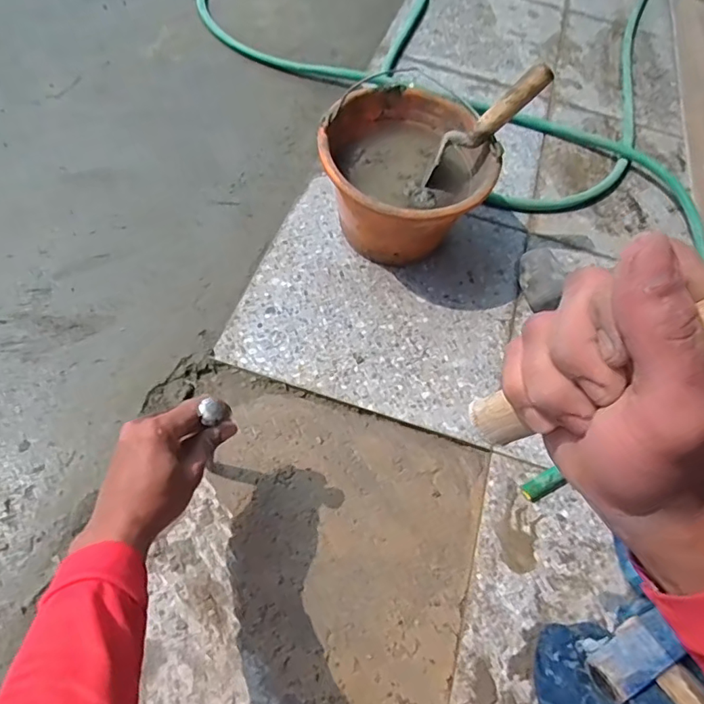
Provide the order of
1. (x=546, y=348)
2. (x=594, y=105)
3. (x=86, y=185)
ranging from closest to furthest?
1. (x=546, y=348)
2. (x=86, y=185)
3. (x=594, y=105)

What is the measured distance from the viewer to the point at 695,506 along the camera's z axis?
21.9 cm

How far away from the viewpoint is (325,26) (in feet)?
3.725

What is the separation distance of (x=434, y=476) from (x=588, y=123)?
2.625ft

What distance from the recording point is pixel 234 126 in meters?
0.937

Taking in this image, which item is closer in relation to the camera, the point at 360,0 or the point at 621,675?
the point at 621,675

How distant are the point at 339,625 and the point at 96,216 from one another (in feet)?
2.203

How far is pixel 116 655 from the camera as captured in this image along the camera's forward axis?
1.074 ft

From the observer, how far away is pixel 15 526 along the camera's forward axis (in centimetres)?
56.6

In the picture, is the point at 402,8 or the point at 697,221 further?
the point at 402,8

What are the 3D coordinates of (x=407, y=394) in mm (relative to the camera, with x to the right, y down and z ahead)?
(73, 56, 690)

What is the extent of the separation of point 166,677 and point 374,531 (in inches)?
9.90

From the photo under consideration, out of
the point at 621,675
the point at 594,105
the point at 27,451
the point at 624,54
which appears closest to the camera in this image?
the point at 621,675

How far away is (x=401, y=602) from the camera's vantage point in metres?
0.571

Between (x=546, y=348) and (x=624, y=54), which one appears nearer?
(x=546, y=348)

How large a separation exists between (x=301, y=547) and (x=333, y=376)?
0.217 m

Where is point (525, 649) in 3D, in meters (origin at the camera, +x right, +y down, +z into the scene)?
(0.181, 0.310, 0.550)

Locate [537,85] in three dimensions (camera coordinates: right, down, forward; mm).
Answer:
(231, -332, 657)

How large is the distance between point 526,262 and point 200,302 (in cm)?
46.9

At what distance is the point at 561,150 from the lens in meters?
0.985

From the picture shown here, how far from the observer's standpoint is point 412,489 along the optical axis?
633 mm

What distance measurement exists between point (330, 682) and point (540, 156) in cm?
90.0

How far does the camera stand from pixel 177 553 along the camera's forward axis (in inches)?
22.57
